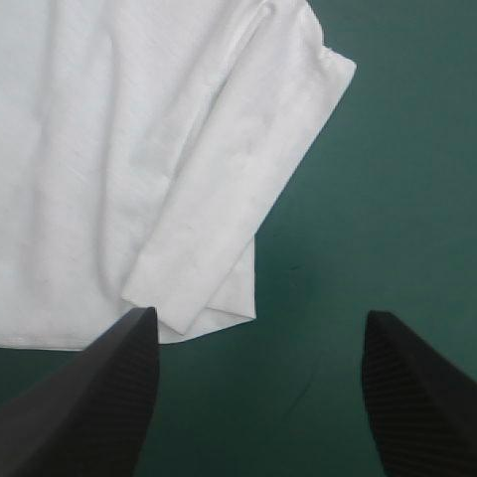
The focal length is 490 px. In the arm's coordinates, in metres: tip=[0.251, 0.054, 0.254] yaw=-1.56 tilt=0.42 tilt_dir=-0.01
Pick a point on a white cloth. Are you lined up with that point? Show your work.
White cloth: at (123, 138)
Where the gripper would land: (254, 283)
Error right in the picture ≈ -0.081 m
Error up in the picture ≈ 0.087 m
Picture right, in the arm's axes = (cos(yaw), sin(yaw)) = (cos(-1.56), sin(-1.56)) = (0.011, -1.000)
Picture up, in the arm's axes = (-sin(yaw), cos(yaw)) = (1.000, 0.011)
Move = error right × picture right + error up × picture up = -0.081 × (0.011, -1.000) + 0.087 × (1.000, 0.011) = (0.086, 0.082) m
Goal = tip + move = (0.251, 0.054) + (0.086, 0.082) = (0.337, 0.136) m
Length of the move = √(0.086² + 0.082²) = 0.119 m
Lined up (within 0.02 m)? 0.119 ≥ 0.02, so no
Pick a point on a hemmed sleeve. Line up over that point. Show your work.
Hemmed sleeve: at (287, 81)
Where the gripper would land: (254, 283)
Error right in the picture ≈ 0.017 m
Error up in the picture ≈ 0.124 m
Picture right, in the arm's axes = (cos(yaw), sin(yaw)) = (cos(-1.56), sin(-1.56)) = (0.011, -1.000)
Picture up, in the arm's axes = (-sin(yaw), cos(yaw)) = (1.000, 0.011)
Move = error right × picture right + error up × picture up = 0.017 × (0.011, -1.000) + 0.124 × (1.000, 0.011) = (0.124, -0.016) m
Goal = tip + move = (0.251, 0.054) + (0.124, -0.016) = (0.375, 0.038) m
Length of the move = √(0.124² + (-0.016)²) = 0.125 m
Lined up to begin with (within 0.02 m)? 0.125 ≥ 0.02, so no
